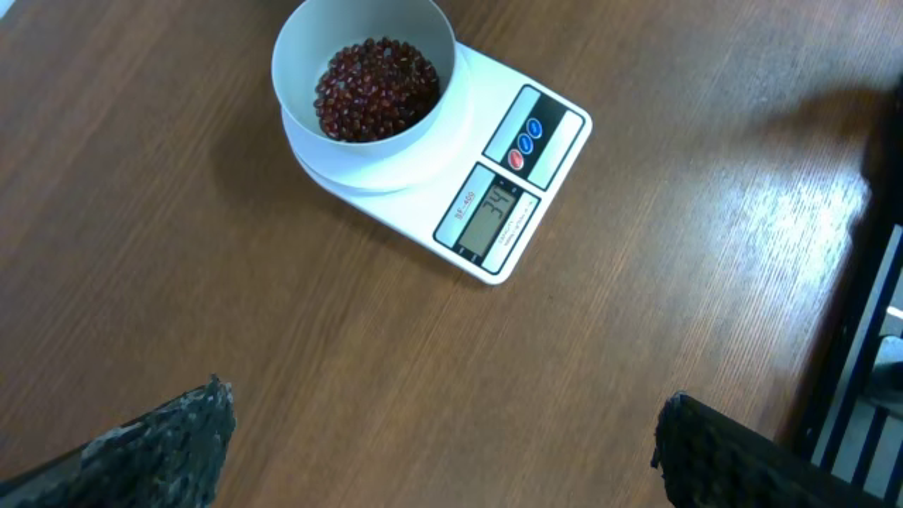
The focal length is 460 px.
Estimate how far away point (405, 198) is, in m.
0.337
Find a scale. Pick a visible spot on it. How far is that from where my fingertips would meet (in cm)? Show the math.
Where the fingertips would meet: pixel (447, 416), depth ~ 9.5 cm
Scale: pixel (466, 199), depth ~ 33.8 cm
Ahead = object depth - fingertip depth = 33.8 - 9.5 = 24.3 cm
Right of the fingertips ~ 1.1 cm
Down from the fingertips ~ -7.4 cm
Total distance = sqrt(ahead**2 + right**2 + down**2) = sqrt(24.3**2 + 1.1**2 + (-7.4)**2) = 25.4 cm
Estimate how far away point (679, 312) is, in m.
0.335
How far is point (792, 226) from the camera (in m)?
0.343
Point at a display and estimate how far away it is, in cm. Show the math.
Position in the image: (497, 203)
Opposite edges: (469, 250), (504, 190)
Size in the image = sqrt((504 - 469)**2 + (250 - 190)**2) = 69 px
Physical size ~ 5.2 cm
Depth = focal length * physical size / size in the image = 460 * 5.2 / 69 = 34.7 cm
